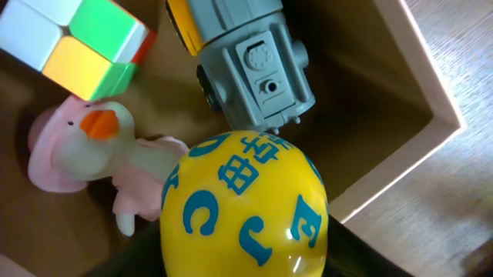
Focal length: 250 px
The pink duck left of the hand? Yes or no? yes
does moving the colour cube at (73, 38) to the yellow ball mean bringing it closer to the camera or farther from the camera? closer
To get to the yellow ball, must the colour cube at (73, 38) move right or left in the picture? right
Taking the colour cube at (73, 38) as the fixed target, in which direction, right or left, must the grey toy car travel within the frame? left
